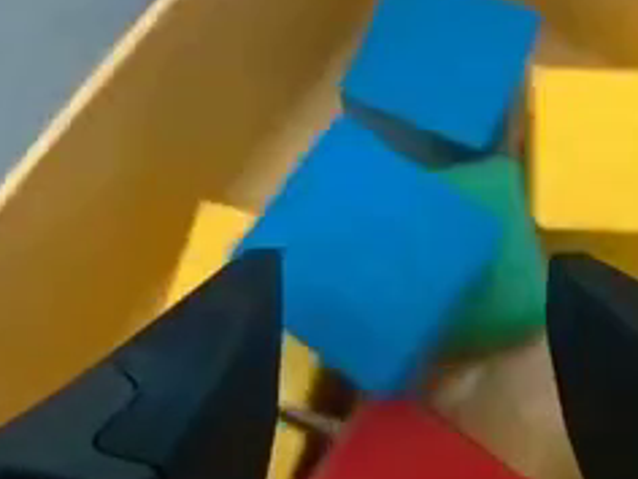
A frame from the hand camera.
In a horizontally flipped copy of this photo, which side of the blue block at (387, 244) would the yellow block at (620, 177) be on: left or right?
left

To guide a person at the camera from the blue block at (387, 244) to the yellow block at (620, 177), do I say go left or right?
right

